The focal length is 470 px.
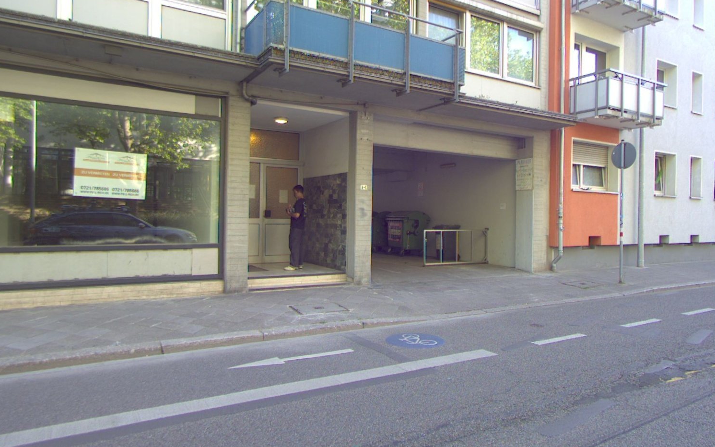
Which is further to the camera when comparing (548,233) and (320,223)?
(548,233)

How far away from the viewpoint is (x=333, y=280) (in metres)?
9.26

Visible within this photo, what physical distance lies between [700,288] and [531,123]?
510 cm

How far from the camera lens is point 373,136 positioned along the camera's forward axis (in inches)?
403

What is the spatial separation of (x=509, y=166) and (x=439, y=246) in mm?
2845

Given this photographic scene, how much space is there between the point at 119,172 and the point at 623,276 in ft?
36.4

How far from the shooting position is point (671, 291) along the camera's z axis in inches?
394

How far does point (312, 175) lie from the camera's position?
36.4 ft

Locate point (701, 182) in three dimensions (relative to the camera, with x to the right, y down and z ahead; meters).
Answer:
(11.85, -1.35, 16.32)

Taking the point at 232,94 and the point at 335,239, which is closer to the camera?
the point at 232,94

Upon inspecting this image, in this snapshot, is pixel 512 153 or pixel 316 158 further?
pixel 512 153

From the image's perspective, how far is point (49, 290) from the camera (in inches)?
273

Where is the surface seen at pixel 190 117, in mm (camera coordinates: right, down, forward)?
(-2912, -1770, 8152)

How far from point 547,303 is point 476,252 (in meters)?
5.43

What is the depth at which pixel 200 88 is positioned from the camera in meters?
7.96

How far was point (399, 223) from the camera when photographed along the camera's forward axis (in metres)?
15.3

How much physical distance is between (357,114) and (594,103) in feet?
20.9

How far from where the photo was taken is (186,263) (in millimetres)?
7946

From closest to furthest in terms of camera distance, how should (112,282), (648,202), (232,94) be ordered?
(112,282), (232,94), (648,202)

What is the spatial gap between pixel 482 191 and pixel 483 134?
2198 millimetres

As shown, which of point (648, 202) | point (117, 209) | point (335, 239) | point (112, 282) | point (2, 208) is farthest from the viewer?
point (117, 209)

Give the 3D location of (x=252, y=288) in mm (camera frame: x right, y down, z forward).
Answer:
(-1883, 1095, 8420)

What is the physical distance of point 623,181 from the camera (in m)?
13.9
